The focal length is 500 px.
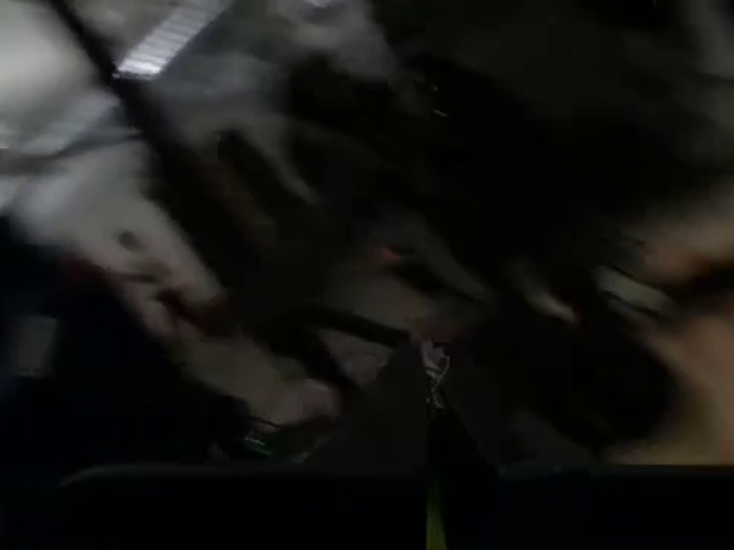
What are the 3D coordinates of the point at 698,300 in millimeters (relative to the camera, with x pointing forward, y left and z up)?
(575, -394, -30)

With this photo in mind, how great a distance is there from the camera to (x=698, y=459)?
0.418 metres

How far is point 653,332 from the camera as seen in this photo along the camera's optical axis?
1.927 feet

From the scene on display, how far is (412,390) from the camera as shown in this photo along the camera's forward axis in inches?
3.20

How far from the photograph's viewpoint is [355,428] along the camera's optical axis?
69mm

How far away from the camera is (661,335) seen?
0.577 m

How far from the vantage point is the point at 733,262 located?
0.580 m

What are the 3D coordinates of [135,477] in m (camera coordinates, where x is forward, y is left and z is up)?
(0.035, 0.016, -0.014)

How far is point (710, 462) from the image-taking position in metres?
0.408

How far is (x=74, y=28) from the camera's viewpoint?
1.920 feet

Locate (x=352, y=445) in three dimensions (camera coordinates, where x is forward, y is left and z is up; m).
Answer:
(0.063, 0.002, -0.022)

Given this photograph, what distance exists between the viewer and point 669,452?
43.8cm
